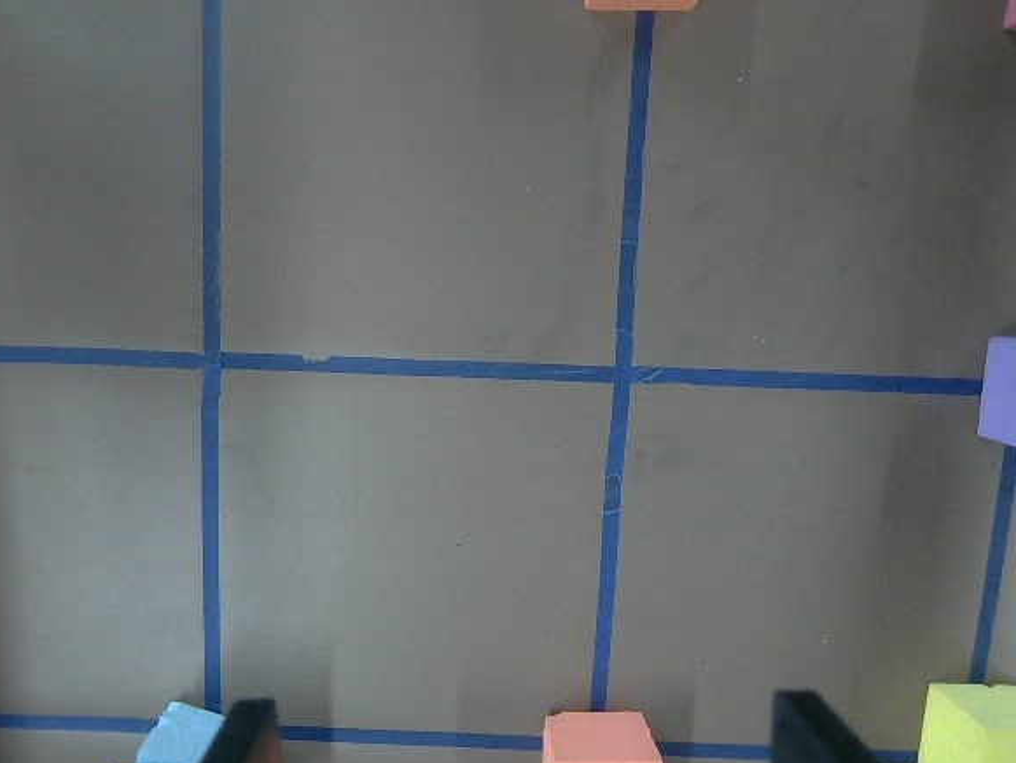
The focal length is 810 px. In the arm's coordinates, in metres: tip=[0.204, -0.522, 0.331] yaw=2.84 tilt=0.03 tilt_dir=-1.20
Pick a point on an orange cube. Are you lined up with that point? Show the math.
Orange cube: at (602, 762)
Going straight down, the gripper lands at: (490, 465)
Offset right in the picture ≈ 0.061 m
Offset up in the picture ≈ -0.168 m
Picture right, in the arm's axes = (cos(yaw), sin(yaw)) = (cos(2.84), sin(2.84)) = (-0.955, 0.297)
Picture up, in the arm's axes = (-sin(yaw), cos(yaw)) = (-0.297, -0.955)
Move = offset right * picture right + offset up * picture up = 0.061 * (-0.955, 0.297) + (-0.168) * (-0.297, -0.955) = (-0.008, 0.179) m
Goal = tip + move = (0.204, -0.522) + (-0.008, 0.179) = (0.196, -0.343) m
Distance to move = sqrt((-0.008)^2 + 0.179^2) = 0.179 m
Lined up (within 0.02 m)? 0.179 >= 0.02, so no
